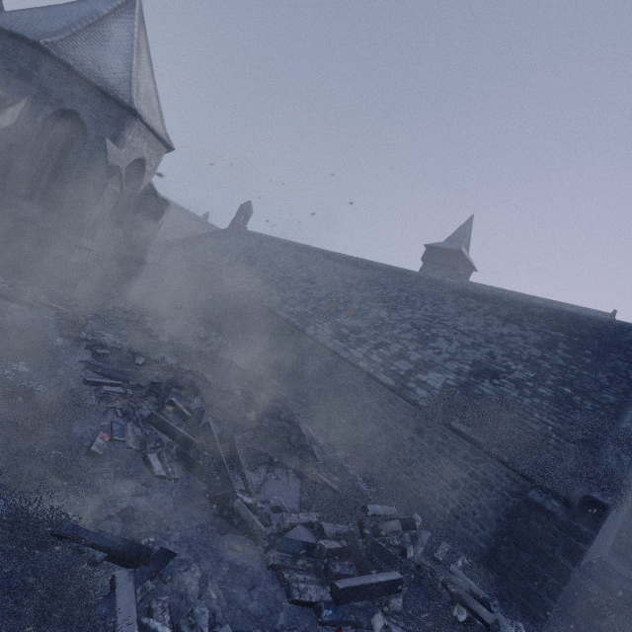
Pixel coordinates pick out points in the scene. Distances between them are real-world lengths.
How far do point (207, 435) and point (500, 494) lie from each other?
24.4 feet

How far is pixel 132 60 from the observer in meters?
12.3

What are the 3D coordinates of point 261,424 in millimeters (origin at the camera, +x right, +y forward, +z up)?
(-1560, 8992, -3077)

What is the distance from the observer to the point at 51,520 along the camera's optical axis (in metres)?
3.65

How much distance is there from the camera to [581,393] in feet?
31.6

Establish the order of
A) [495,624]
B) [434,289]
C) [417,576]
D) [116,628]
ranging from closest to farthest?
[116,628] < [495,624] < [417,576] < [434,289]

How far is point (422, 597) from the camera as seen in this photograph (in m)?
5.73

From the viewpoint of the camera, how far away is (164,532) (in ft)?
15.8

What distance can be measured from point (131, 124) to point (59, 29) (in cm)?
323

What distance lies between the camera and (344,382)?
12867 millimetres

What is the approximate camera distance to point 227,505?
5840 mm

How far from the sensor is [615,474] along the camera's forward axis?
7.14 m

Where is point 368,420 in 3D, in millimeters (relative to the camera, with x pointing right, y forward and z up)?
(1919, 11477, -3784)

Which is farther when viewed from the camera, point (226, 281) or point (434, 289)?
point (226, 281)

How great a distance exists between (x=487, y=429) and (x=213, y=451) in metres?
7.14

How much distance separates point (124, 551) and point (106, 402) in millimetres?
3895

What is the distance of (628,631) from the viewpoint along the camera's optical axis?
8.33 meters

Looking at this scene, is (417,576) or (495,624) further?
(417,576)

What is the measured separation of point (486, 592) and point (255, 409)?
722 cm

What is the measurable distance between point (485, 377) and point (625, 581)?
11.0 metres

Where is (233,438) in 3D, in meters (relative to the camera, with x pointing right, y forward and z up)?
(-1.87, 7.18, -2.79)

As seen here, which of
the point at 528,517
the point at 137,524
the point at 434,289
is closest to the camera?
the point at 137,524
